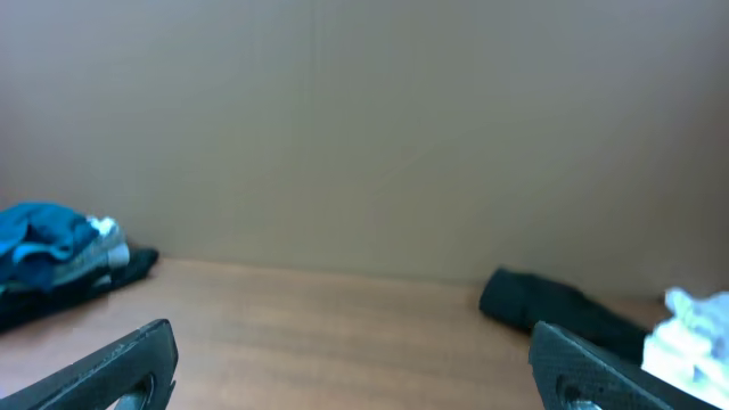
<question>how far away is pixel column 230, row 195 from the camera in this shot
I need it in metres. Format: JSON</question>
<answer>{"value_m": 0.679}</answer>
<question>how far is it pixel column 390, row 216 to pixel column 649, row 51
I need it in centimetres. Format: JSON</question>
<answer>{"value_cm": 42.7}</answer>
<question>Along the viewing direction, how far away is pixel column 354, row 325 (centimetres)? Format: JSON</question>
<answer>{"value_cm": 51.7}</answer>
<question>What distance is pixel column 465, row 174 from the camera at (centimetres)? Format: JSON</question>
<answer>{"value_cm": 58.2}</answer>
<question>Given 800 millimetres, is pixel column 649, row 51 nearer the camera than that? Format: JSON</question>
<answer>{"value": true}</answer>
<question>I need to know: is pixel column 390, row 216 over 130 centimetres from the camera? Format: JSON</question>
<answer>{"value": false}</answer>
